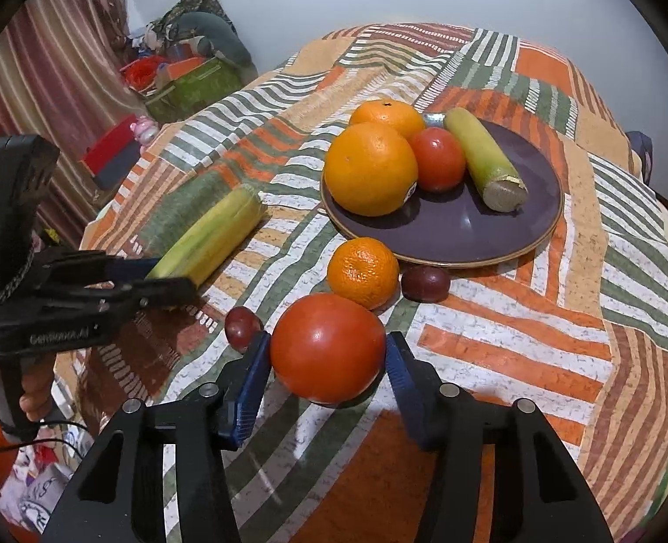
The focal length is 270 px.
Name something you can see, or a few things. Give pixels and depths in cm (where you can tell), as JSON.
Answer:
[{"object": "red tomato", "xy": [328, 347], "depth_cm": 9.6}, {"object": "cloth", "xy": [530, 332], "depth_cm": 11.0}, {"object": "small mandarin", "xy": [363, 271], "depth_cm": 12.6}, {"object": "striped curtain", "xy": [50, 83]}, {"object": "dark purple plate", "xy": [465, 227], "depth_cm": 16.2}]

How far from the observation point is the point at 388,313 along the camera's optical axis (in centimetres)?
13.8

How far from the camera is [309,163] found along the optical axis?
0.234 metres

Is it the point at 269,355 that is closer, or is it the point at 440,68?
the point at 269,355

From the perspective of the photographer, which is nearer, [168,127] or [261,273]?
[261,273]

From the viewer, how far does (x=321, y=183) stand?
0.204 m

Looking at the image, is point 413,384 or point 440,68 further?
point 440,68

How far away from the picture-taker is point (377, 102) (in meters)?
0.191

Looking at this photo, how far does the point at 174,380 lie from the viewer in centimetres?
12.4

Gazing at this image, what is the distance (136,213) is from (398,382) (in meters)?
0.359

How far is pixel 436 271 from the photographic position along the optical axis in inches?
5.16

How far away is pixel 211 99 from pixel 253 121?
1.231 m

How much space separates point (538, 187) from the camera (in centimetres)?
15.2

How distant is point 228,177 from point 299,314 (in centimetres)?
20.1

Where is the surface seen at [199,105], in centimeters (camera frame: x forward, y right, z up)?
(91.6, -58.5, 73.0)

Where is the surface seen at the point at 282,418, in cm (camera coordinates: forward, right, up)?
(11.2, -2.4, -6.9)

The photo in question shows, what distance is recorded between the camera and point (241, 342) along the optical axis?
130 mm

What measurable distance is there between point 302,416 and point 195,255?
0.400ft
